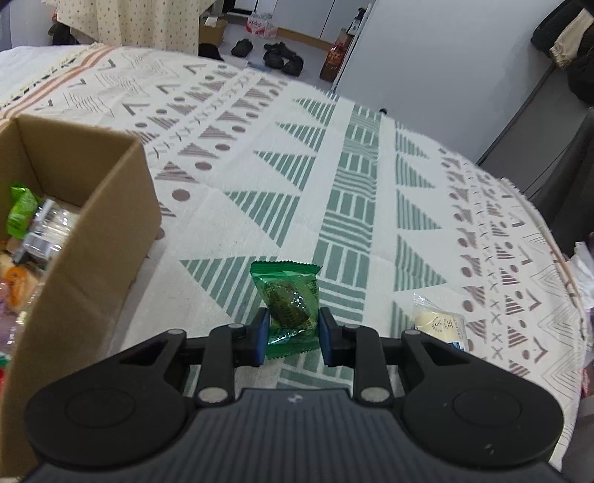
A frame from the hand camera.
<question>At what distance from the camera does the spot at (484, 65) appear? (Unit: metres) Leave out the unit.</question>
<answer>0.887</answer>
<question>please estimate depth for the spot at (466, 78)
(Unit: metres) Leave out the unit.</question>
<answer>0.986</answer>
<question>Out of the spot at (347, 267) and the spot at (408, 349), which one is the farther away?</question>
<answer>spot at (347, 267)</answer>
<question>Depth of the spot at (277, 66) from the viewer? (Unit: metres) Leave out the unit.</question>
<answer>1.462</answer>
